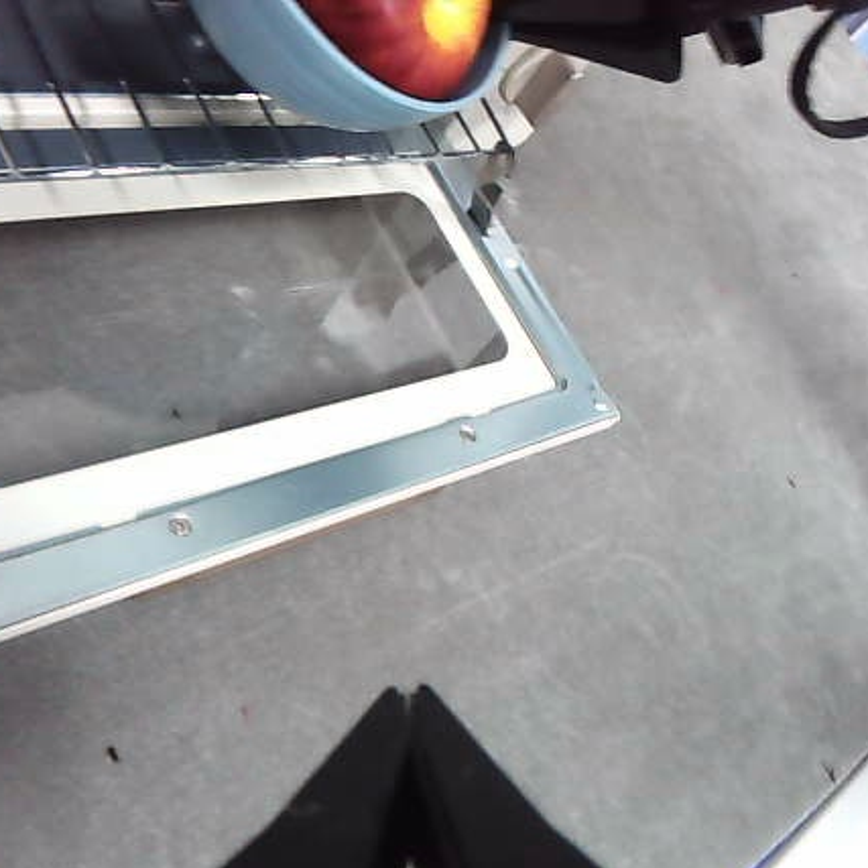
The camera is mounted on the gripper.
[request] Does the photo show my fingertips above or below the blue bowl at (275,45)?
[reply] Below.
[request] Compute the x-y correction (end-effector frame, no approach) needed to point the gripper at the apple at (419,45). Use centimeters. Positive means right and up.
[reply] +0.2, +10.1
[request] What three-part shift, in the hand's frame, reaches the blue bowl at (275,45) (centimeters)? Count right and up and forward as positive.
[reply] -4.2, +9.9, +20.4
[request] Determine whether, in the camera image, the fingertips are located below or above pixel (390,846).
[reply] Above.
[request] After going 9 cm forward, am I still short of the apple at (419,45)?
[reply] Yes.
